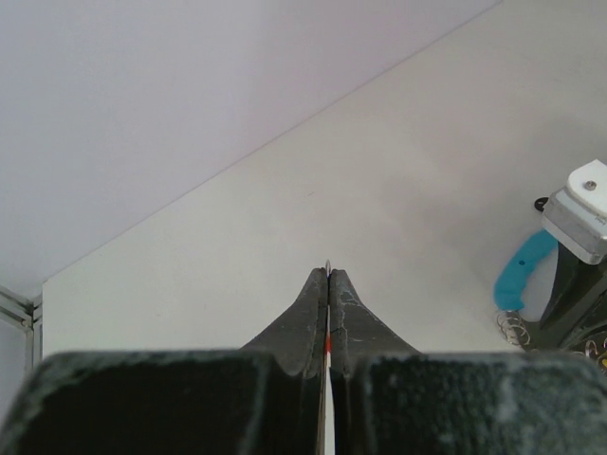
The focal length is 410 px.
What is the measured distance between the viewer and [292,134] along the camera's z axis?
0.729 meters

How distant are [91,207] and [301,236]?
1.125 feet

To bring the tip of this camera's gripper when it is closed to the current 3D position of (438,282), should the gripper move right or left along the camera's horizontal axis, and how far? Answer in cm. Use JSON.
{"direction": "right", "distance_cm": 14.3}

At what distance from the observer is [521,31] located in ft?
2.266

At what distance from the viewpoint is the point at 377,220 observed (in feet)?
1.767

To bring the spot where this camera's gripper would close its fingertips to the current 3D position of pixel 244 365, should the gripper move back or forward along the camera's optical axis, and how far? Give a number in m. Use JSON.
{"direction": "back", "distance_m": 0.115}

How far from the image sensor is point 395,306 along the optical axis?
452mm

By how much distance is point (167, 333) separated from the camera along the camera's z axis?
54.3 centimetres

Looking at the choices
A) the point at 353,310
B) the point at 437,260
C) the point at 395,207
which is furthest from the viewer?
the point at 395,207

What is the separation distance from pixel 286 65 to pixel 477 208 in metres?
0.381

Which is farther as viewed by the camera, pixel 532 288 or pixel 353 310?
pixel 532 288

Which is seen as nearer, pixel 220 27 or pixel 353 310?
pixel 353 310

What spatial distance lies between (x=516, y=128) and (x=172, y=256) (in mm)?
536

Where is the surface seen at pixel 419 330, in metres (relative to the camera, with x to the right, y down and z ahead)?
(0.123, 0.109, 0.424)

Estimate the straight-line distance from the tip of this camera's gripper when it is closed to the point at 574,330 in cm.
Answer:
24.9

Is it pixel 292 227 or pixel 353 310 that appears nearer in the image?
pixel 353 310

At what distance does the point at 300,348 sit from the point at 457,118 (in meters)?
0.608

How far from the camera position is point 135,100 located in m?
0.601

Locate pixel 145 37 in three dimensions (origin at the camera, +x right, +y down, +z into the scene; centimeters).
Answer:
(-20.9, -25.3, 56.1)

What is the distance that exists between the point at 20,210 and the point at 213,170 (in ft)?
0.931

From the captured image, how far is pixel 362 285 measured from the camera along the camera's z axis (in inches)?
19.09

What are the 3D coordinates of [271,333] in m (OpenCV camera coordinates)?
(-0.007, 0.023, 0.089)

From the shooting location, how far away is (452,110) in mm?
622

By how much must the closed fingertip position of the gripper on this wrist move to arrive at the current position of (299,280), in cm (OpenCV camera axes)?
(-1.4, 4.9, 37.9)

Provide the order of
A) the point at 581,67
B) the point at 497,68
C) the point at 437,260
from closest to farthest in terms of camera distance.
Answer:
the point at 437,260 < the point at 581,67 < the point at 497,68

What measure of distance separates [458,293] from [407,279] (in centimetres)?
6.0

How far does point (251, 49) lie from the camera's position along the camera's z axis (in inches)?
24.78
